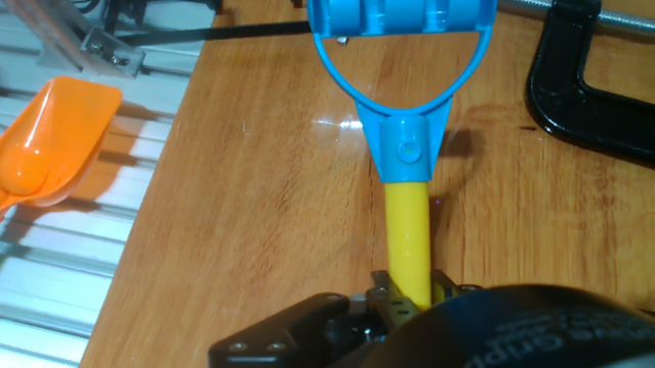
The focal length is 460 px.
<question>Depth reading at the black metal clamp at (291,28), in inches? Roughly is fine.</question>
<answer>17 in</answer>
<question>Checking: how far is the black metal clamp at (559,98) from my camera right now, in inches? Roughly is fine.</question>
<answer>14 in</answer>
